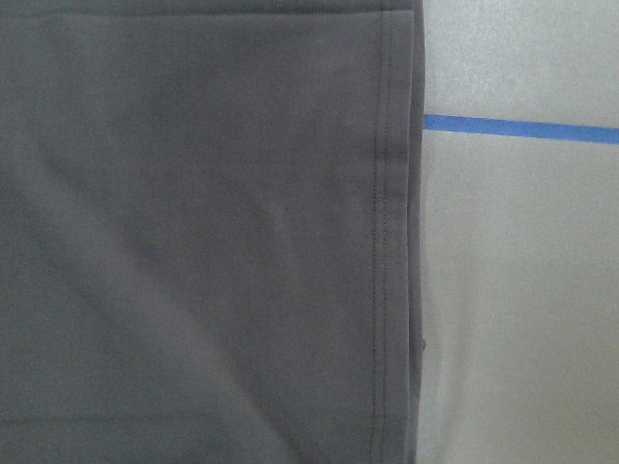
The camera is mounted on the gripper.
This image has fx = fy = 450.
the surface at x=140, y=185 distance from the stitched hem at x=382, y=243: 6.2 inches.
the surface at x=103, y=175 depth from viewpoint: 11.3 inches.
